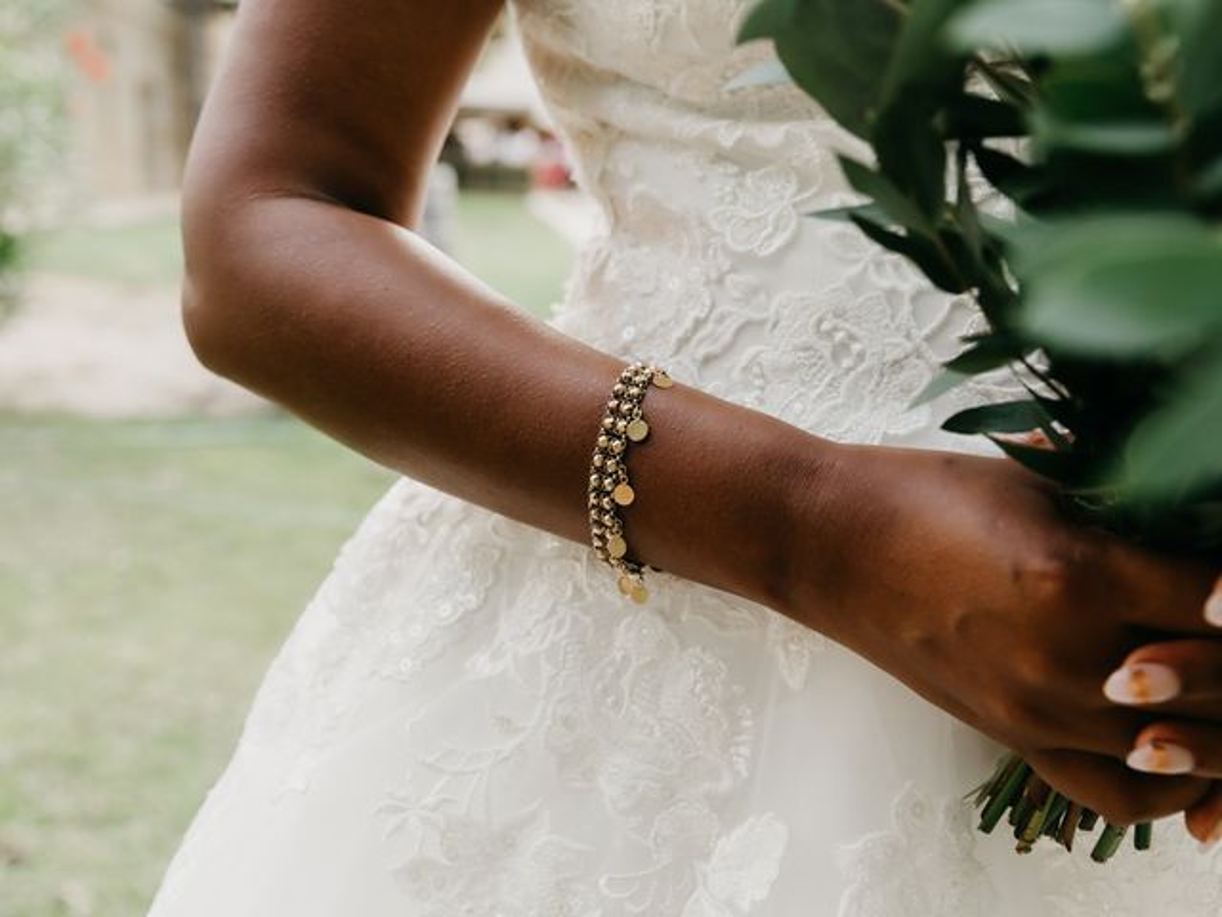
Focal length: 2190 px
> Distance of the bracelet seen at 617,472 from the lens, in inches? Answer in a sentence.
The bracelet seen at 617,472 is at a depth of 25.9 in.
